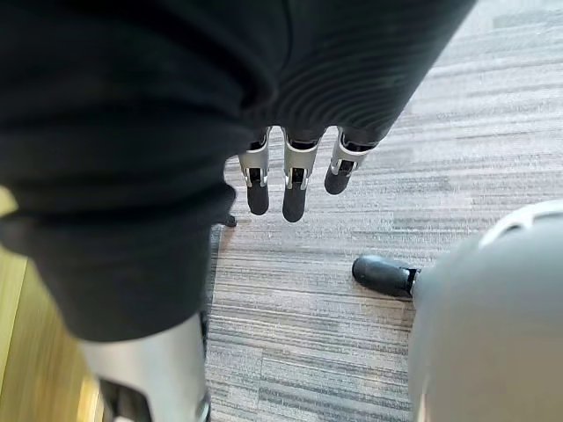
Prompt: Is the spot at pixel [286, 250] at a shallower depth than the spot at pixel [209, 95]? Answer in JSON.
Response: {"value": false}

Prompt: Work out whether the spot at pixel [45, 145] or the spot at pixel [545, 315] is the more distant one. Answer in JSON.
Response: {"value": "spot at pixel [545, 315]"}

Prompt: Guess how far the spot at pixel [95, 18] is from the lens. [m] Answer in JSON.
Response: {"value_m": 0.032}

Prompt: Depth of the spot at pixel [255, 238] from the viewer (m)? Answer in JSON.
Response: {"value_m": 0.633}

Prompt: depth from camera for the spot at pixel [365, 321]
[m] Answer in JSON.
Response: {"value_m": 0.517}

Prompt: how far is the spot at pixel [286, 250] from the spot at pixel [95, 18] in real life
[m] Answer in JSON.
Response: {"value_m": 0.578}

